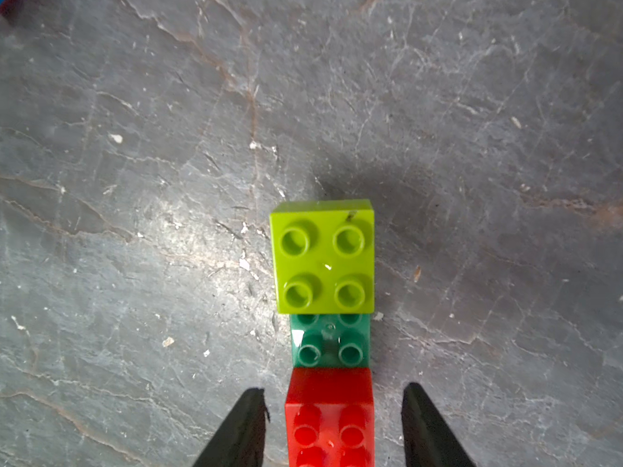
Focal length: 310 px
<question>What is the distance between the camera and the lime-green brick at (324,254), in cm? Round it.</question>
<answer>10 cm</answer>
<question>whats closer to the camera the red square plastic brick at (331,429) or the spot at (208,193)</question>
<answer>The red square plastic brick at (331,429)</answer>
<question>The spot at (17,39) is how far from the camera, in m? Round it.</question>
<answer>0.13 m</answer>
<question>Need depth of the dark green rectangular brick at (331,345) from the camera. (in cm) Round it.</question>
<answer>12 cm</answer>
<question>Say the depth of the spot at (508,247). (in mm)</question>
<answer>127 mm</answer>
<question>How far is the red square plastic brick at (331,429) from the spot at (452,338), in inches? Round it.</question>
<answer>3 in</answer>
